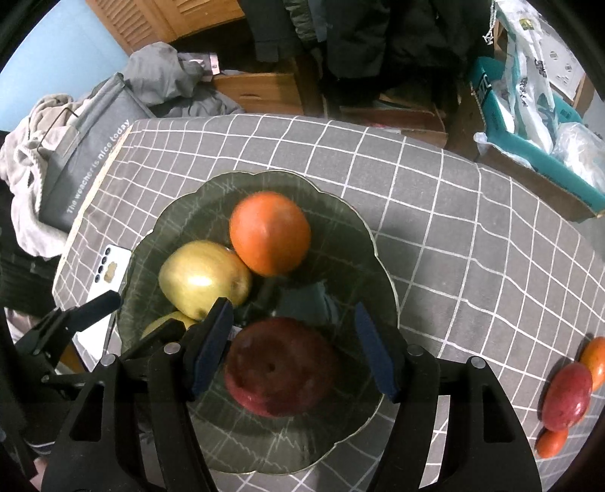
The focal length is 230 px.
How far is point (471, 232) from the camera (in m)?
0.147
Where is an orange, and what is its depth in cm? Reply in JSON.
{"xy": [269, 233], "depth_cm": 15.4}
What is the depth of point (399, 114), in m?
0.498
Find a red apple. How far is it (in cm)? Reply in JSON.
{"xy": [280, 367], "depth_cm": 11.6}
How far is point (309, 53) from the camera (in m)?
0.375
